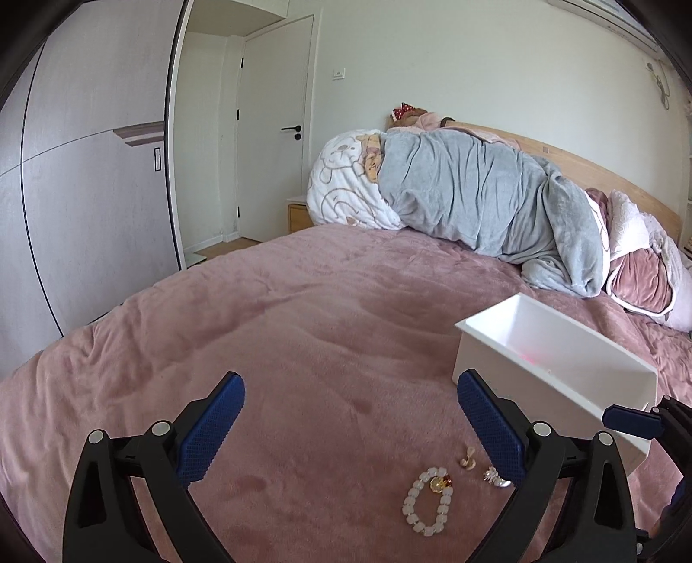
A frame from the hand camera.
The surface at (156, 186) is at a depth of 4 feet.
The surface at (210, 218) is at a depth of 7 feet.
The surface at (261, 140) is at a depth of 6 feet.
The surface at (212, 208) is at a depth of 7 feet.
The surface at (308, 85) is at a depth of 5 feet.
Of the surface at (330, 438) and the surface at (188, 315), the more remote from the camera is the surface at (188, 315).
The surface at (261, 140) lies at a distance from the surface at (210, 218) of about 3 feet.
